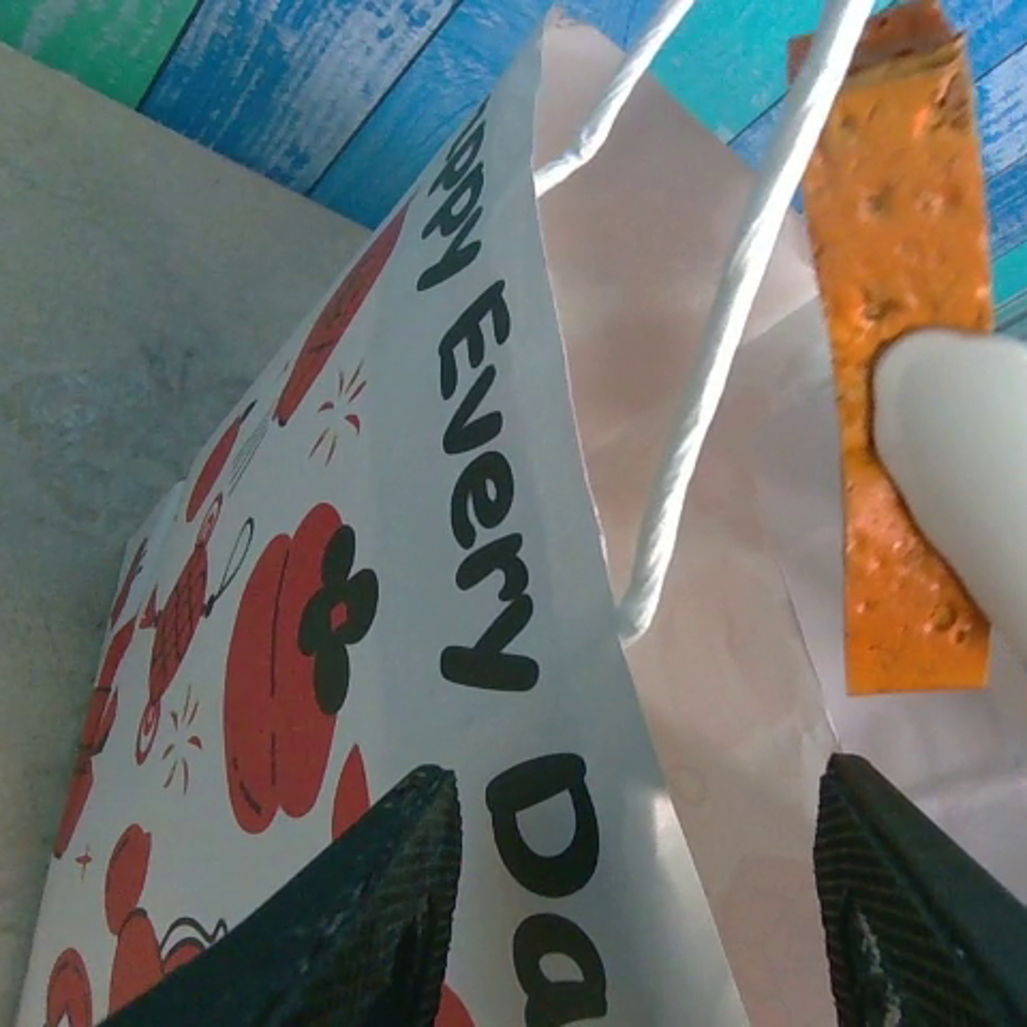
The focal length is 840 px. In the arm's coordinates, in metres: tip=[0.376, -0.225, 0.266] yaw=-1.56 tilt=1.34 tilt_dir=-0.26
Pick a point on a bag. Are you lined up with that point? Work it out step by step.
Bag: at (366, 598)
Spot straight below the gripper: left of the picture
Error right in the picture ≈ -0.018 m (measured parallel to the ground, though from here the point appears right of the landing spot)
Error up in the picture ≈ 0.040 m
Picture right, in the arm's axes = (cos(yaw), sin(yaw)) = (cos(-1.56), sin(-1.56)) = (0.011, -1.000)
Picture up, in the arm's axes = (-sin(yaw), cos(yaw)) = (1.000, 0.011)
Move = error right · picture right + error up · picture up = -0.018 · (0.011, -1.000) + 0.040 · (1.000, 0.011) = (0.040, 0.018) m
Goal = tip + move = (0.376, -0.225) + (0.040, 0.018) = (0.416, -0.207) m
Distance to move = √(0.040² + 0.018²) = 0.044 m
Lined up (within 0.02 m)? 0.044 ≥ 0.02, so no
